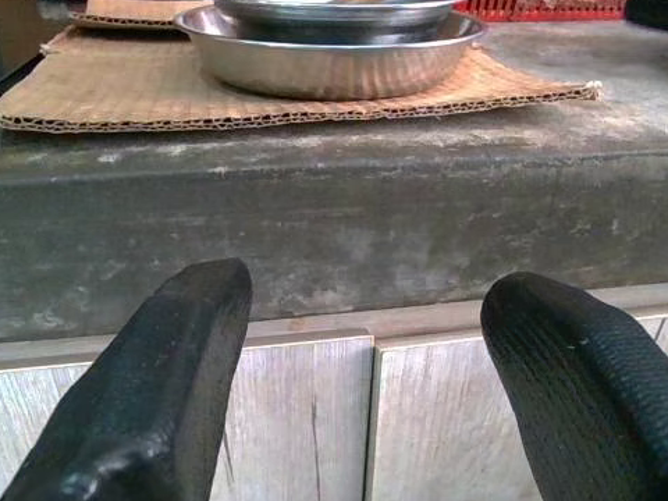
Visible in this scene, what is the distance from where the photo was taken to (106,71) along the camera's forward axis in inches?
12.24

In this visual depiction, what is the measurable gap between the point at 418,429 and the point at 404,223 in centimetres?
12.9

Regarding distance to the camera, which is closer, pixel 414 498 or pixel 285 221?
pixel 285 221

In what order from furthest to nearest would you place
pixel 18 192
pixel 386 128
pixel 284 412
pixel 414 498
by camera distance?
pixel 414 498 > pixel 284 412 > pixel 386 128 > pixel 18 192

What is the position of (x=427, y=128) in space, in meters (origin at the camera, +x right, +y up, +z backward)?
(0.042, 0.055, -0.256)

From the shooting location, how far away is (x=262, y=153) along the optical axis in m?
0.23

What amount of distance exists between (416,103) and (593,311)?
19.5 cm

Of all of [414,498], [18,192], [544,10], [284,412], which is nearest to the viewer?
[18,192]

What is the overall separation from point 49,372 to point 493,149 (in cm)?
22.1

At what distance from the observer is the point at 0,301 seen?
0.771ft

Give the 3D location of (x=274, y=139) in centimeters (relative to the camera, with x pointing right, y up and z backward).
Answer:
(-2.5, 4.7, -24.0)

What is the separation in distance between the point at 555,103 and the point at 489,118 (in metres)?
0.05

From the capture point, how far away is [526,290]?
0.300ft

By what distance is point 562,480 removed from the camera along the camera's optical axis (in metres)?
0.08

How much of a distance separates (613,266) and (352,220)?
0.13 metres

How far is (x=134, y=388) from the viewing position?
0.203 feet

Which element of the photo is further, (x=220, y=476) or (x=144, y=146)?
(x=220, y=476)

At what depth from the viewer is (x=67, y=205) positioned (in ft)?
0.71

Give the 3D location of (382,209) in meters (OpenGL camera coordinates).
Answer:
(0.020, 0.017, -0.238)

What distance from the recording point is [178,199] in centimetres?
22.2

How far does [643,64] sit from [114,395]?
437mm

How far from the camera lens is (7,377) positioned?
10.14 inches

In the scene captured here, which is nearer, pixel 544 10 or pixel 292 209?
pixel 292 209
